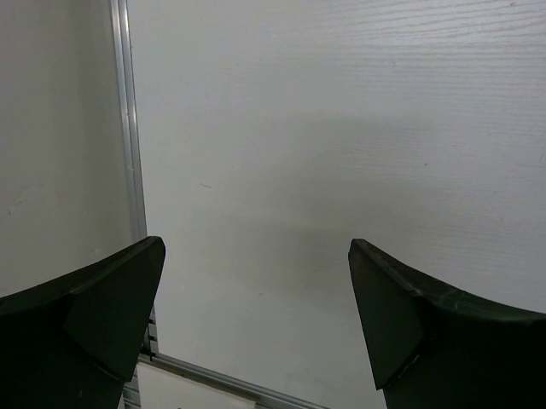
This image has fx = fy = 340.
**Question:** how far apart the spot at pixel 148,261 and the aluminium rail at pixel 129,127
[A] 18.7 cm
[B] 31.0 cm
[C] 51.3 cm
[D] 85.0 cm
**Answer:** [B] 31.0 cm

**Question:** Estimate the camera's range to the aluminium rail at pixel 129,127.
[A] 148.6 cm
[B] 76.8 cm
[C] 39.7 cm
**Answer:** [C] 39.7 cm

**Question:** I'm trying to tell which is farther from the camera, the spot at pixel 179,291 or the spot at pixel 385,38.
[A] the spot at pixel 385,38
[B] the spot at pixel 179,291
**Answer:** [B] the spot at pixel 179,291

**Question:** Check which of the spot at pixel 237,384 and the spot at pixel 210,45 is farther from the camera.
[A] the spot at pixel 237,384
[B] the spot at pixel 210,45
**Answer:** [A] the spot at pixel 237,384

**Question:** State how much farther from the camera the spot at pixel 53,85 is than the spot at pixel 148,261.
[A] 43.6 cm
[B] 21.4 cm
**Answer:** [B] 21.4 cm

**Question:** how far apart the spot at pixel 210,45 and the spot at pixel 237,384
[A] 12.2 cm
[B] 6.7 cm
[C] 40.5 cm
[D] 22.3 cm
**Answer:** [C] 40.5 cm

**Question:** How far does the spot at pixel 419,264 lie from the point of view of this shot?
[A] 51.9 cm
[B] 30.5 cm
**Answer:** [B] 30.5 cm

